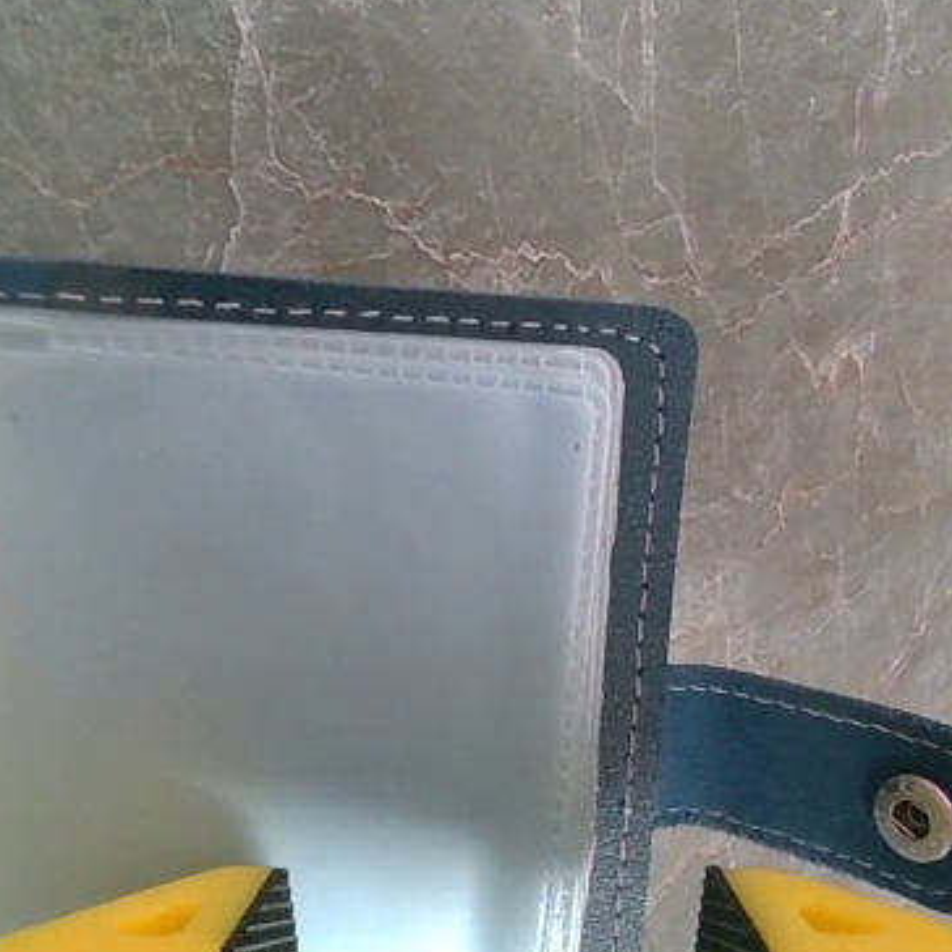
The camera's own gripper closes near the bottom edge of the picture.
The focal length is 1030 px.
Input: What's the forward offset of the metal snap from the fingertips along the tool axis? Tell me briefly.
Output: 2.2 centimetres.
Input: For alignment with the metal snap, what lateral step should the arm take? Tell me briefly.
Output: About 4.8 centimetres to the right.
